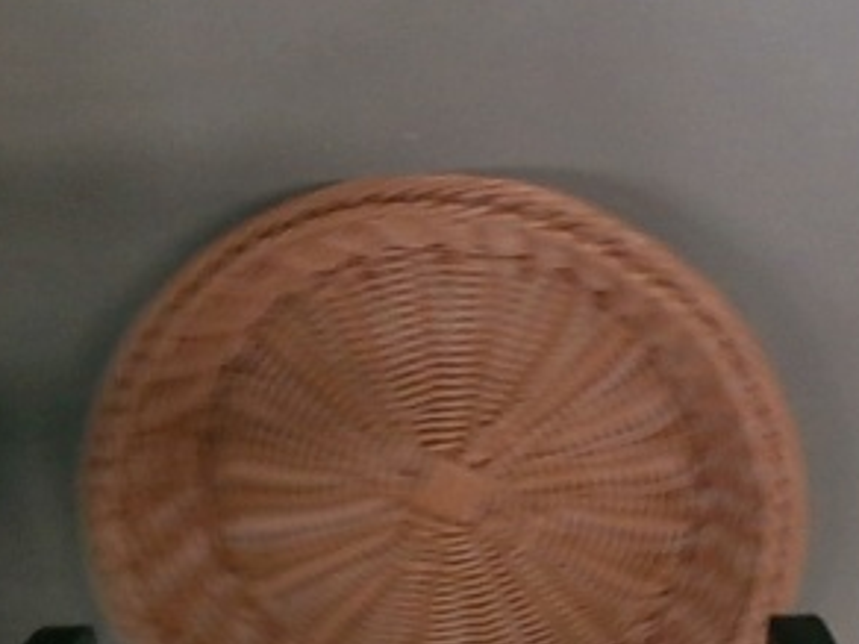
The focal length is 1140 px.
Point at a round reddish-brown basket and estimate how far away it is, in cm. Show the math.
Pixel: (445, 463)
Edges: (86, 501), (804, 501)
Size in the image = 804 − 86 = 718 px
Physical size ≈ 29.0 cm
Depth = focal length × physical size ÷ size in the image = 1140 × 29.0 ÷ 718 = 46.0 cm
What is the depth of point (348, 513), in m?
0.506
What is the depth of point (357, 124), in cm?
47.8
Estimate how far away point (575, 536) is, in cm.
50.8
